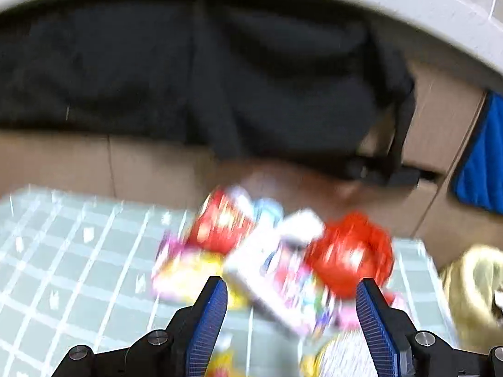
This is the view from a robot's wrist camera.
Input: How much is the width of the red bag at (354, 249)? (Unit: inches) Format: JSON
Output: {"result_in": 3.5}
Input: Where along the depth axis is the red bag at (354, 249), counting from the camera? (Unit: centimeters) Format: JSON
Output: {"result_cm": 27.9}
